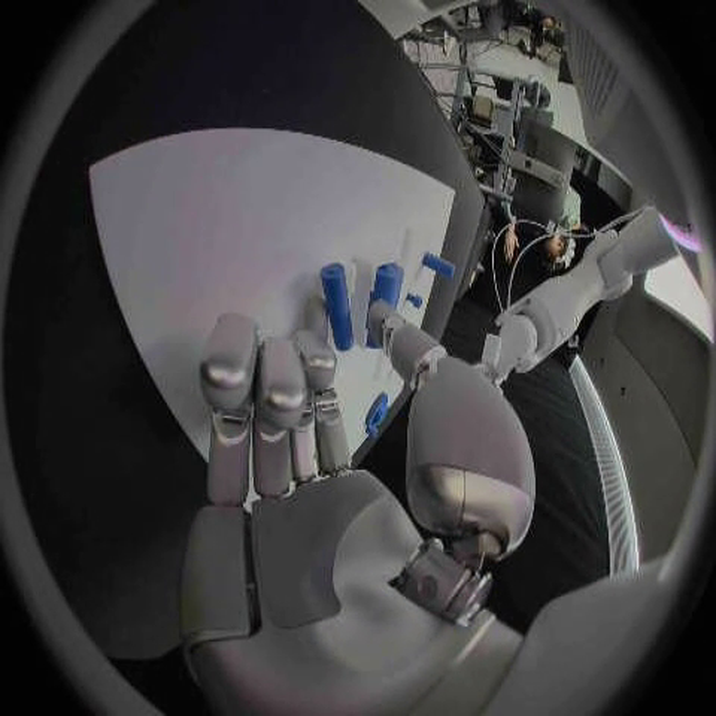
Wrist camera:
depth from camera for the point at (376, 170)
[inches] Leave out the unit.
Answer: 5
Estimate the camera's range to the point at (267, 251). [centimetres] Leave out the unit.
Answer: 10
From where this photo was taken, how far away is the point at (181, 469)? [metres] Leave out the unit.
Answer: 0.10
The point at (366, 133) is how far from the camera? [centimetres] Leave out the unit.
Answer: 11
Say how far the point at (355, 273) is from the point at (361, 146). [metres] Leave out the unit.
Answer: 0.08
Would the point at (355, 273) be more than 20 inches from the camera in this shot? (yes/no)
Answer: no
